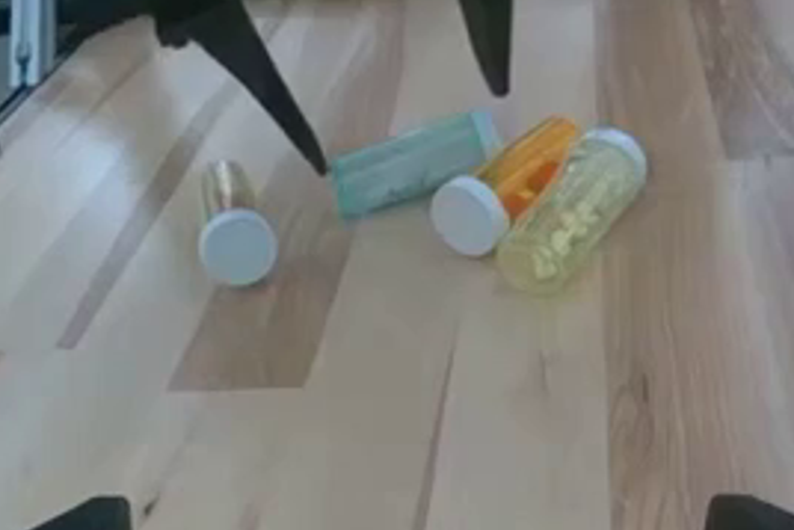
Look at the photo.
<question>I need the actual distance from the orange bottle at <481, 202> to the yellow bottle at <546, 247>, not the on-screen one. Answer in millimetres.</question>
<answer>About 25 millimetres.</answer>
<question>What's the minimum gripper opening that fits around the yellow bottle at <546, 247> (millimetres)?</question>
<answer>About 24 millimetres.</answer>
